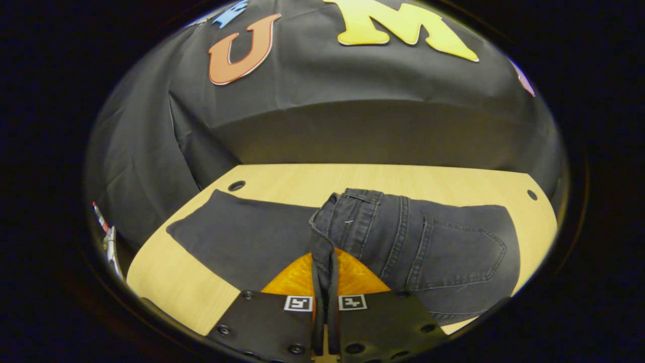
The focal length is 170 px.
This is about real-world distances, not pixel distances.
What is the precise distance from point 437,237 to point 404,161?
0.945 feet

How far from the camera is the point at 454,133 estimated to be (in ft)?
0.94

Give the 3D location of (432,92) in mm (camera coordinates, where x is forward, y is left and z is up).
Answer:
(237, -241, 234)

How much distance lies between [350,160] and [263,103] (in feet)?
0.99

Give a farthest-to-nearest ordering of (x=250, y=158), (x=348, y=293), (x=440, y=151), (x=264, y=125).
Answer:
(x=250, y=158)
(x=264, y=125)
(x=440, y=151)
(x=348, y=293)

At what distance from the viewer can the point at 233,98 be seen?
356 mm

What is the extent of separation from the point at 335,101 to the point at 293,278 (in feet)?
1.24

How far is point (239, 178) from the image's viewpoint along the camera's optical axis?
1.613 feet

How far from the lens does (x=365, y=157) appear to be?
425mm

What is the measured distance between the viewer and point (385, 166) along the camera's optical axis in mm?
412

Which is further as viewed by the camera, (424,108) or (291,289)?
(424,108)

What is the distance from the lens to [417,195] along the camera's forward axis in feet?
0.93

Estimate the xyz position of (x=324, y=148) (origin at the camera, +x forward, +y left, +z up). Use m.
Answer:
(0.438, -0.004, 0.117)

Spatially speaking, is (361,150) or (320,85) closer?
(320,85)

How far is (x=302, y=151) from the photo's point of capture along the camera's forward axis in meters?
0.47

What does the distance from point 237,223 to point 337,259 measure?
0.23 meters

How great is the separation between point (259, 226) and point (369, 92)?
0.38 metres

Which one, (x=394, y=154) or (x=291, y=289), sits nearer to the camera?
(x=291, y=289)

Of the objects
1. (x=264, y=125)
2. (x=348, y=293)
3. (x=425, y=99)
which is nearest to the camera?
(x=348, y=293)

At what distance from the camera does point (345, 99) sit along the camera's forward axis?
0.32m

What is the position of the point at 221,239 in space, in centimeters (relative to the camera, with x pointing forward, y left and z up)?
(23.2, 18.1, -10.8)

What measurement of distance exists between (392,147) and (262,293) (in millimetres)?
418

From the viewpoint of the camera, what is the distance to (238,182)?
472 millimetres
